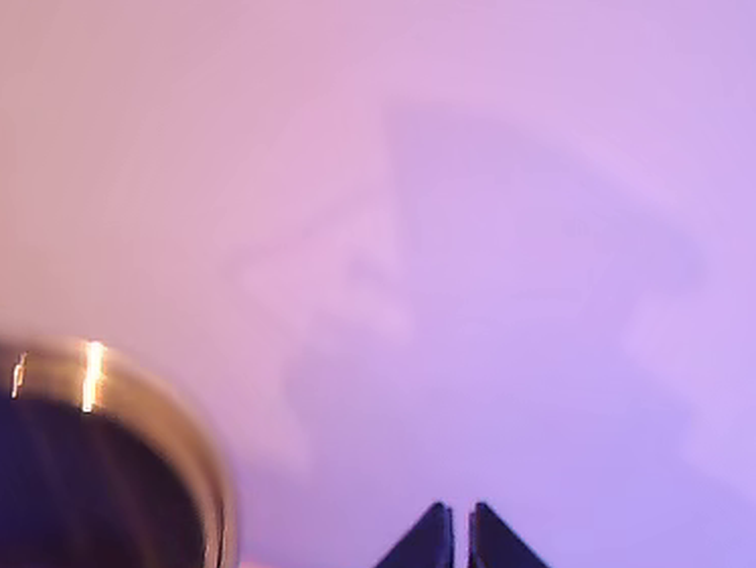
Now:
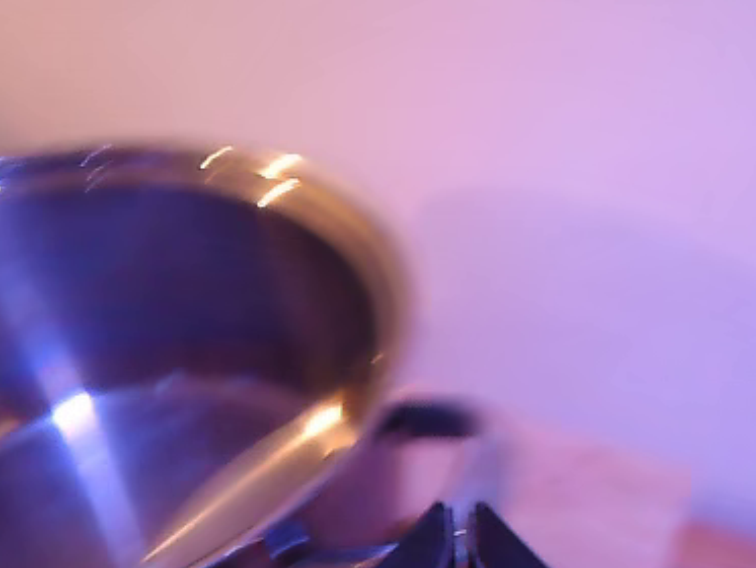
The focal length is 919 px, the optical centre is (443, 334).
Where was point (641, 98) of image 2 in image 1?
[498, 277]
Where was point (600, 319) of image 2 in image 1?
[471, 491]
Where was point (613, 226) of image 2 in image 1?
[478, 399]
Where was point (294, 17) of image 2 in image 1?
[137, 184]
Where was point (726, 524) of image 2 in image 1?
out of view
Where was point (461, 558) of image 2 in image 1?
on the gripper
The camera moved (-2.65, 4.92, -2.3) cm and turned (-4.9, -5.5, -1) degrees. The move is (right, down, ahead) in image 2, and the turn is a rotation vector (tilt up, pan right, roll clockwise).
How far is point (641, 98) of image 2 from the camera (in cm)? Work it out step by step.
Same point in image 1: (498, 277)
Lens distortion: small
Corrected for the turn = (498, 277) rotated by (4.9, 5.5, 1) degrees = (590, 198)
Disparity in y = 198 - 98 = 100 px
Pixels from centre = 198 - 334 = -136 px
Depth = (focal length × move down - pixels from centre × move ahead) / disparity = (919 × 4.92 - (-136) × (-2.3)) / 100 = (4521.48 - 312.8) / 100 = 4208.68 / 100 = 42.1 cm
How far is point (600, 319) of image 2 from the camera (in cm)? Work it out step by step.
Same point in image 1: (471, 491)
Lens distortion: small
Corrected for the turn = (471, 491) rotated by (4.9, 5.5, 1) degrees = (557, 413)
Disparity in y = 413 - 319 = 94 px
Pixels from centre = 413 - 334 = 79 px
Depth = (focal length × move down - pixels from centre × move ahead) / disparity = (919 × 4.92 - 79 × (-2.3)) / 94 = (4521.48 - (-181.7)) / 94 = 4703.18 / 94 = 50.0 cm
